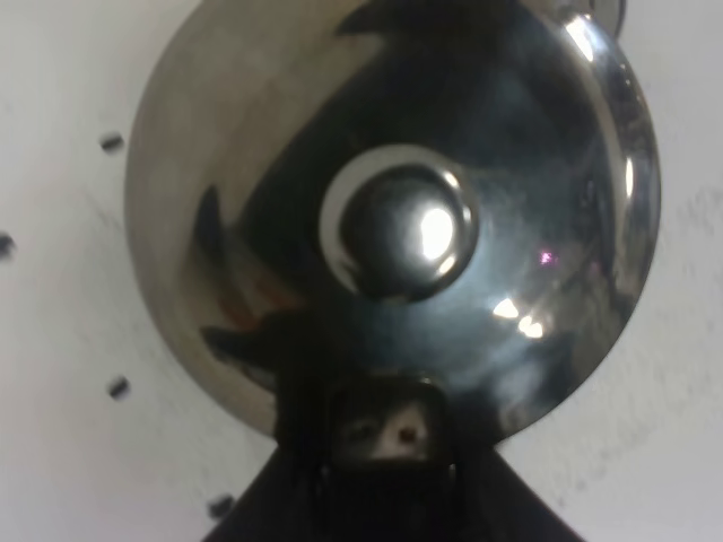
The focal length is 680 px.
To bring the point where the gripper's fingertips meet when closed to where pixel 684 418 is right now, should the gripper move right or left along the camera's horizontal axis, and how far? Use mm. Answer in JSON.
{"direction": "right", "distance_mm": 127}

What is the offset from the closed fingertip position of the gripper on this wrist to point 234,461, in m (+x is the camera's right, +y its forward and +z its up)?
(-0.059, 0.166, -0.049)

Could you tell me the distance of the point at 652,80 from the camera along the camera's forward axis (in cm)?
31.0

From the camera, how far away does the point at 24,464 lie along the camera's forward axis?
0.295 m

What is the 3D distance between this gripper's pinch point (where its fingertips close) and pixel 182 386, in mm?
193

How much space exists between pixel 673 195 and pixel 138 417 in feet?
0.821

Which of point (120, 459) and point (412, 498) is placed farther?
point (120, 459)

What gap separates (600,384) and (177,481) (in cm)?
18.2

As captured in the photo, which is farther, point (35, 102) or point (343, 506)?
point (35, 102)

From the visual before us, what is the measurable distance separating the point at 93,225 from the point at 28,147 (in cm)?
5.0

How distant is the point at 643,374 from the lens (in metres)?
0.287

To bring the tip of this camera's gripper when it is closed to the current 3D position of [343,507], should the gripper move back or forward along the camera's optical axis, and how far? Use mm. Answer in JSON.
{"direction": "back", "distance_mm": 35}

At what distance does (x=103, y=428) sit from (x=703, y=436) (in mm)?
250

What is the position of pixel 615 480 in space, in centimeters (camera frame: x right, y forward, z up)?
(10.1, 28.1, -8.4)

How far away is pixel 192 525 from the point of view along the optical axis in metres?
0.287

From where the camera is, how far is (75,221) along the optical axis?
1.029ft

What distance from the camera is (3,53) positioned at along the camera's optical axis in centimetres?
33.2

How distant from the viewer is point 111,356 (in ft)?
0.990

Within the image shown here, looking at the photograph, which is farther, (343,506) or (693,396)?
(693,396)

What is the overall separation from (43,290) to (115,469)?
0.086 meters

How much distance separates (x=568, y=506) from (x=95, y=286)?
0.732ft

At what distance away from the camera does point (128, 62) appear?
32.7cm

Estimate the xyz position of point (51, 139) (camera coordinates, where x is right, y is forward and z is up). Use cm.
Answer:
(-14.7, 32.2, 6.3)

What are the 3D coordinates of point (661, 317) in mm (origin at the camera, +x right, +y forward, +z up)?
(124, 291, -18)

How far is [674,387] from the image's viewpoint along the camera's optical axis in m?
0.286
